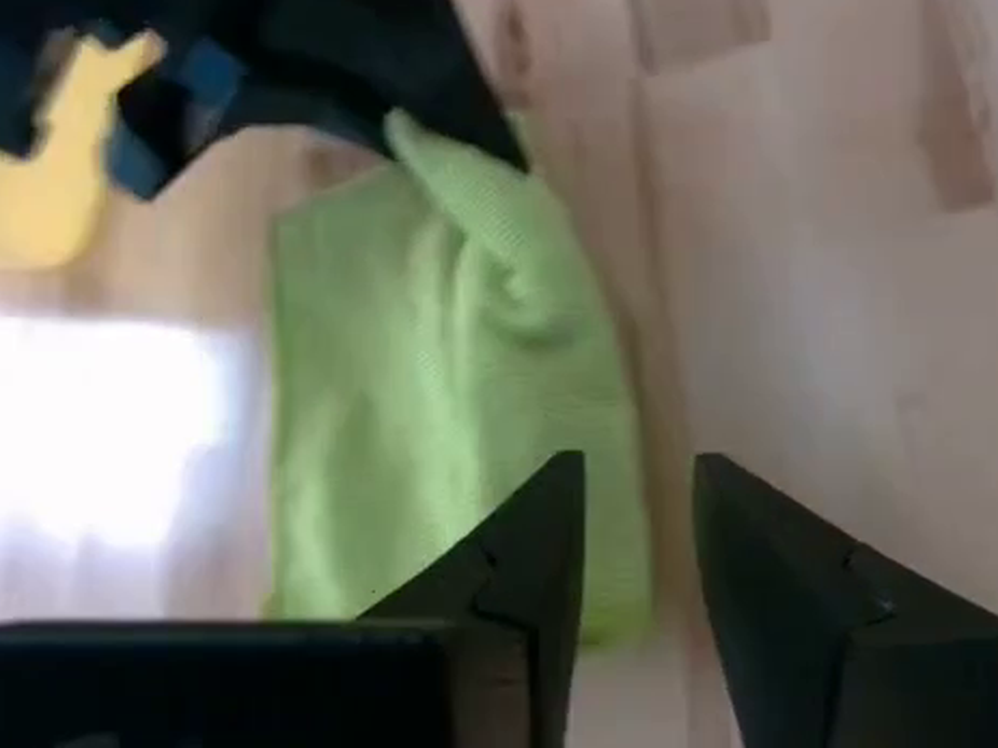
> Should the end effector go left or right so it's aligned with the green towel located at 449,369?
left
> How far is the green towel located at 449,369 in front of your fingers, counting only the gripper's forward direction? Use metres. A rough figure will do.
approximately 0.08m
